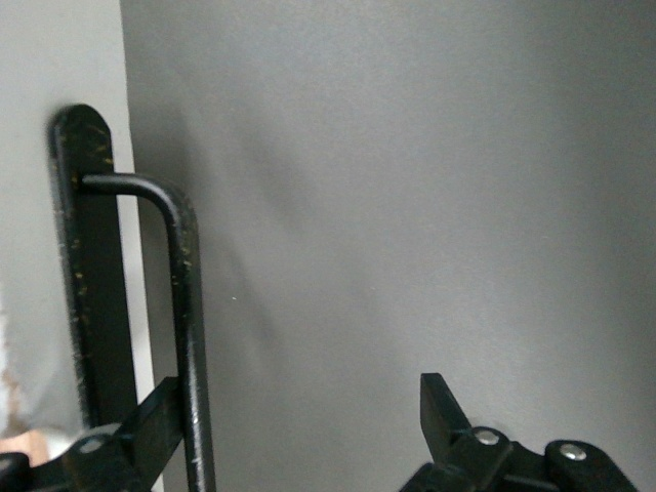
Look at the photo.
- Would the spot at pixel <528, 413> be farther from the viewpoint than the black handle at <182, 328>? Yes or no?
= yes
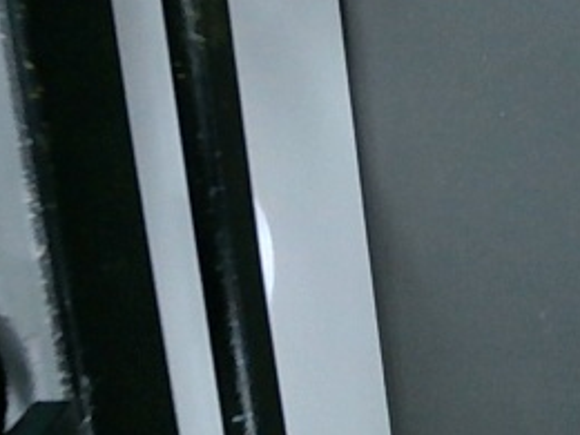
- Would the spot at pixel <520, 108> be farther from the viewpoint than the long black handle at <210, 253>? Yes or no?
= yes
